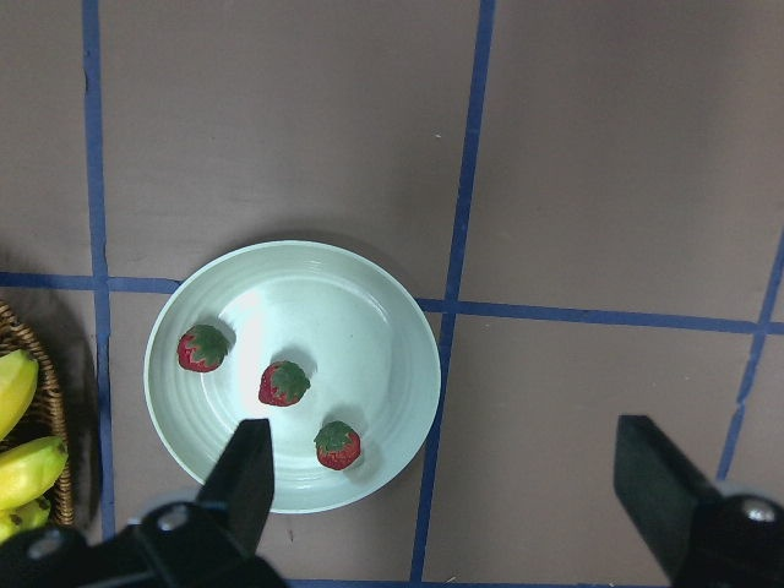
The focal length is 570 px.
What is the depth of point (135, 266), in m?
0.380
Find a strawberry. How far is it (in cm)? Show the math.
Position in the image: (336, 440)
Endpoints: (320, 430), (352, 462)
Apparent span = sqrt((352 - 320)^2 + (462 - 430)^2) = 45 px
True span: about 3.2 cm
Depth = focal length * true span / apparent span = 570 * 3.2 / 45 = 40.5 cm
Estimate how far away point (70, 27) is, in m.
0.342
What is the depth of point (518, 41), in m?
0.363
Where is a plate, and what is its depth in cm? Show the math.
Position in the image: (314, 305)
Endpoints: (157, 320), (429, 427)
Apparent span = sqrt((429 - 157)^2 + (427 - 320)^2) = 292 px
True span: about 19.4 cm
Depth = focal length * true span / apparent span = 570 * 19.4 / 292 = 37.9 cm
